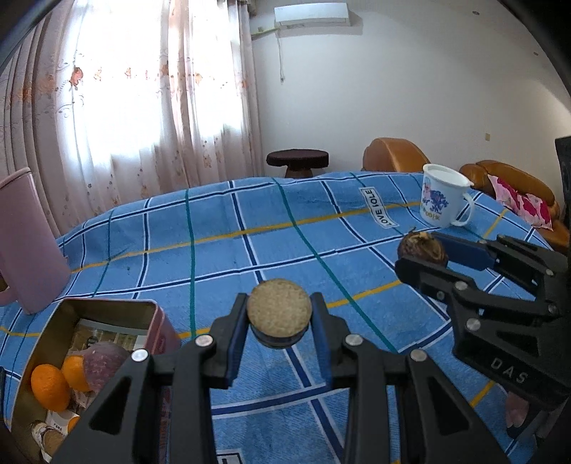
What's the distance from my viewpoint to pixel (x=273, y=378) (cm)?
approx. 14.1 centimeters

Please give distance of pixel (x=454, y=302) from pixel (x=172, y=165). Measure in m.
approx. 1.394 meters

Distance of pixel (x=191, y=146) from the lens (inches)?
approx. 51.0 inches

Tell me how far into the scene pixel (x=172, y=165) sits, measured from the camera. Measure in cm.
approx. 115.1 centimeters

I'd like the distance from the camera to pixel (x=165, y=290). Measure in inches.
approx. 8.9 inches

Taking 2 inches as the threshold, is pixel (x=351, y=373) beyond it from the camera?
yes

